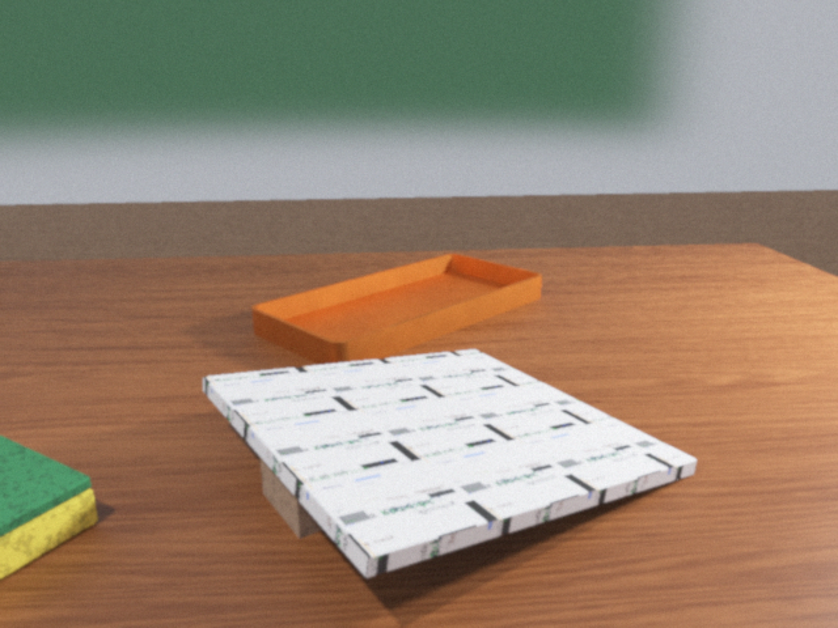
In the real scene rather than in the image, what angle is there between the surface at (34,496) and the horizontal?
1°
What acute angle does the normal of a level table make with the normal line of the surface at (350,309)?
0°
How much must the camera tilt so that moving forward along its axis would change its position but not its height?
19°
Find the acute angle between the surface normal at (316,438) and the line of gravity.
9°
